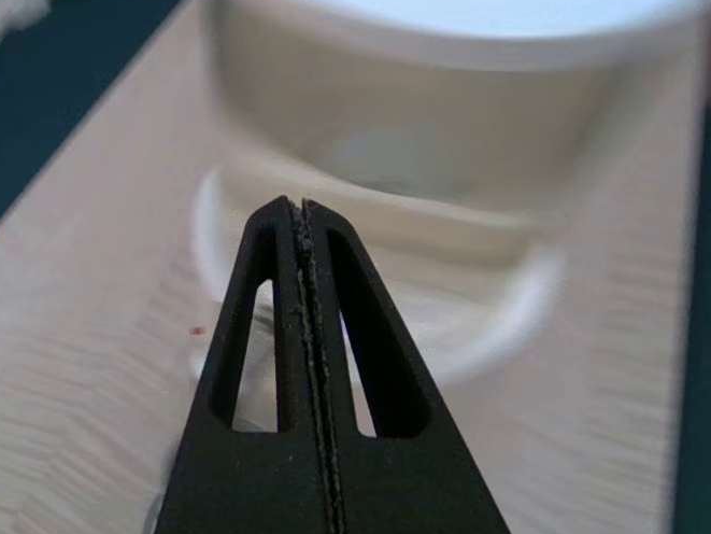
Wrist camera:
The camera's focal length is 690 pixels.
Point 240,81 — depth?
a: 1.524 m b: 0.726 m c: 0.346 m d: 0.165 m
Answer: c
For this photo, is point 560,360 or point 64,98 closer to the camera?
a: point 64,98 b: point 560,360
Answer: b
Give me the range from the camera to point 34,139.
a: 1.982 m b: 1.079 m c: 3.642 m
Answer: b
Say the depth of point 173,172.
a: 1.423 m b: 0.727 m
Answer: b
